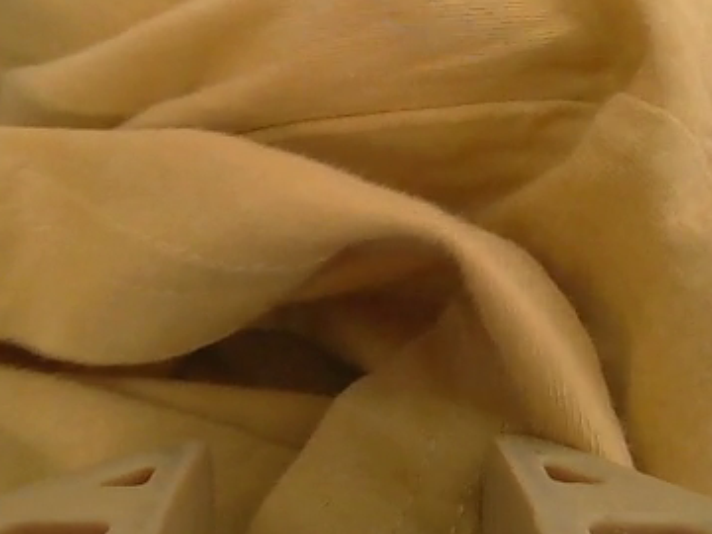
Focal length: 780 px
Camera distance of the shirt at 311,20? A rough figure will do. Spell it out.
one hundred seven millimetres

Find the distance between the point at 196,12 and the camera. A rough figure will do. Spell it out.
one hundred twelve millimetres

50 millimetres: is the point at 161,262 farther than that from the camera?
yes

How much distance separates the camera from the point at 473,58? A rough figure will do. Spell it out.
one hundred five millimetres

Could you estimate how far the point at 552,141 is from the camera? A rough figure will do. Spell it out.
one hundred six millimetres

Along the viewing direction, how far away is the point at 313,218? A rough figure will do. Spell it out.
eighty-eight millimetres

